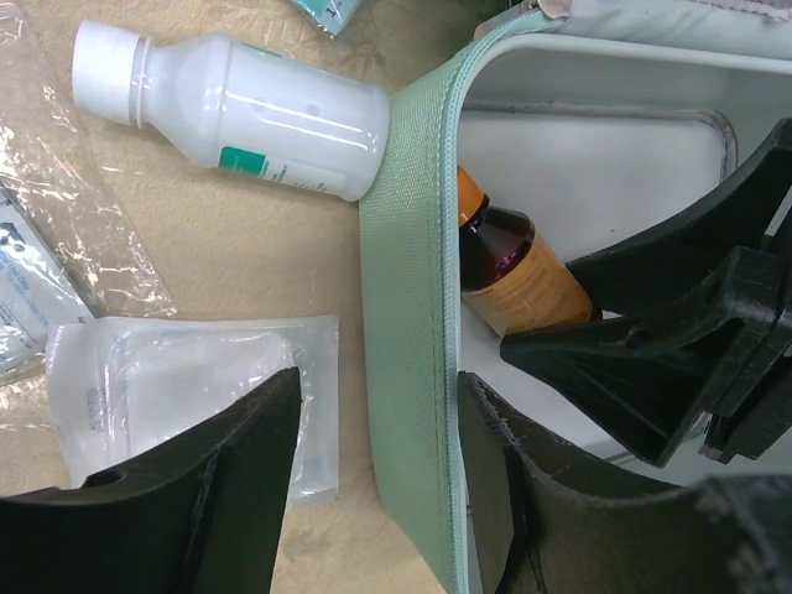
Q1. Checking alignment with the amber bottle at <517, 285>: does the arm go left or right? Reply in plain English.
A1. In this image, the amber bottle at <517, 285> sits on the gripper's right.

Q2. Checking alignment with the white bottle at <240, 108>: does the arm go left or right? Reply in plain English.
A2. In this image, the white bottle at <240, 108> sits on the gripper's left.

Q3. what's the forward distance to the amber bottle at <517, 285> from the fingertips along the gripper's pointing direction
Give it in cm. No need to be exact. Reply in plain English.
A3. Along where the gripper points, the separation between its tips and the amber bottle at <517, 285> is 6 cm.

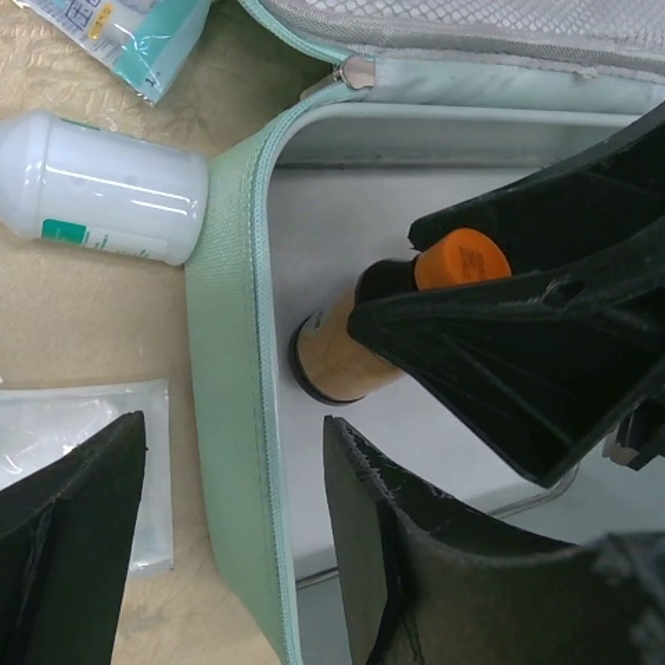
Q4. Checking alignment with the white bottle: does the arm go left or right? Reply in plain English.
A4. In this image, the white bottle sits on the gripper's left.

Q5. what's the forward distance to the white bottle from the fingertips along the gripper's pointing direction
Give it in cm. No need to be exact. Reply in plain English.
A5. Along where the gripper points, the separation between its tips and the white bottle is 8 cm.

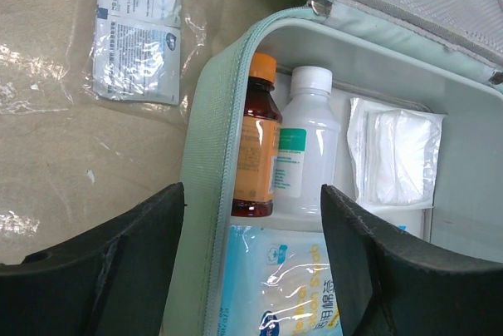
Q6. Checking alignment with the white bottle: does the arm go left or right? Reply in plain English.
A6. In this image, the white bottle sits on the gripper's right.

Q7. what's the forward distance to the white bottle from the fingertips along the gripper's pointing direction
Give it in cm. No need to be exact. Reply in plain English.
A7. Along where the gripper points, the separation between its tips and the white bottle is 6 cm.

